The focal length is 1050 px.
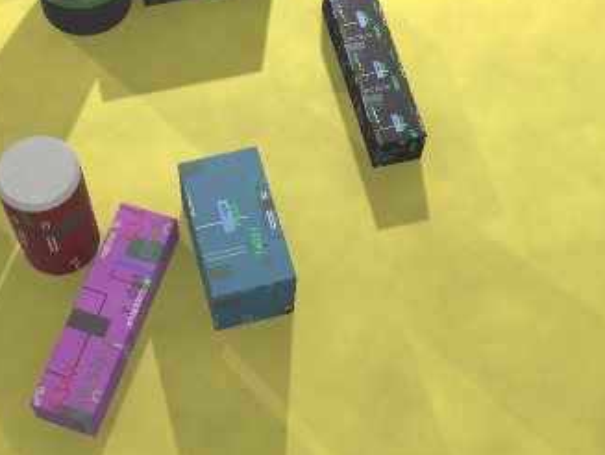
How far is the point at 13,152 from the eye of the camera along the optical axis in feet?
2.566

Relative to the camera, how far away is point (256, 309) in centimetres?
83.6

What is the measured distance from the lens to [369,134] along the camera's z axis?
920 millimetres

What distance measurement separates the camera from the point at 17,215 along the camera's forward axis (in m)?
0.776

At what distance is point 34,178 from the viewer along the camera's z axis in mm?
772

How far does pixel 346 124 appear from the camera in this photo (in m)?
0.952

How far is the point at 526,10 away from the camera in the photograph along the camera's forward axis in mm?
1021

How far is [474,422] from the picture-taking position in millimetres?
829

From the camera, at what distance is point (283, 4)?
1012 millimetres
